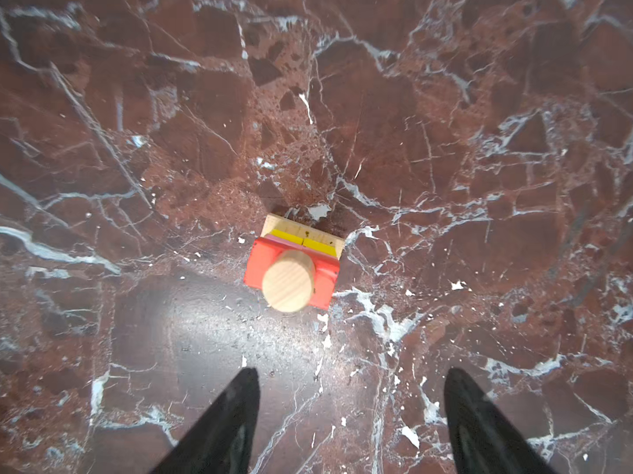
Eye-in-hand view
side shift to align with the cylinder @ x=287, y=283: Left: 33 mm.
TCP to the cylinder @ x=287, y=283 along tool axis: 74 mm.
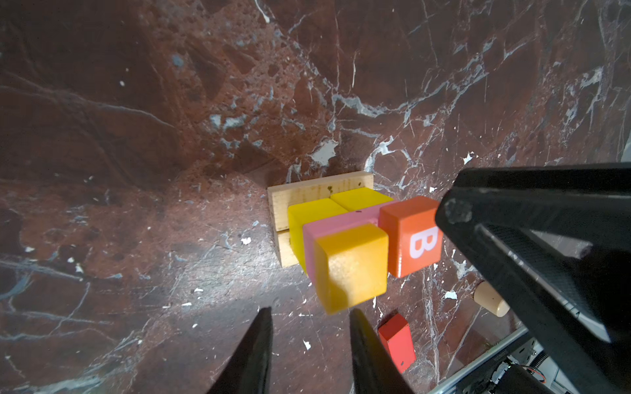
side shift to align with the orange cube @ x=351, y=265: Right: 16 mm.
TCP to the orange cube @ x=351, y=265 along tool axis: 9 mm.
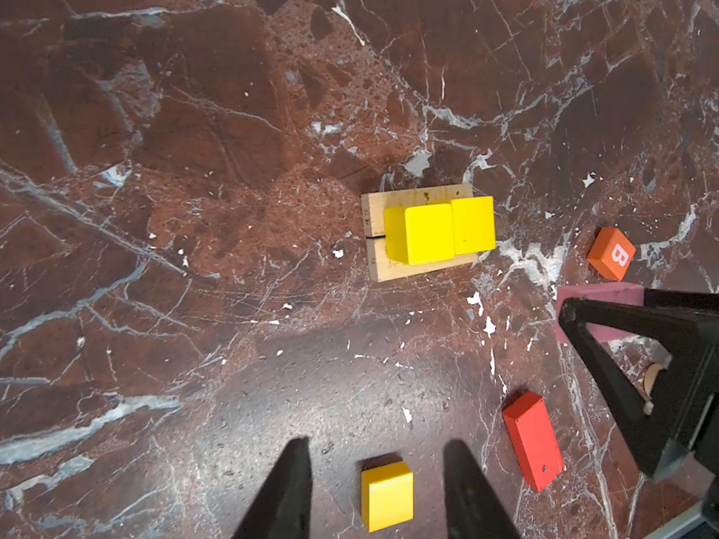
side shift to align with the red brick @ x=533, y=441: Right: 113 mm.
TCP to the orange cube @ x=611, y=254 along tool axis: 224 mm.
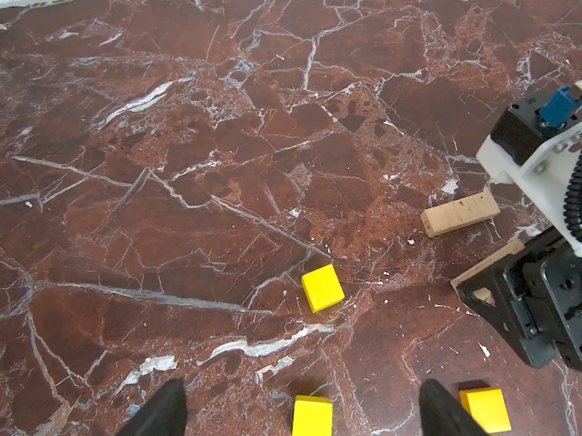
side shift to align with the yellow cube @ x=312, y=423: Right: 6 mm.
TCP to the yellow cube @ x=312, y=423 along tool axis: 88 mm.
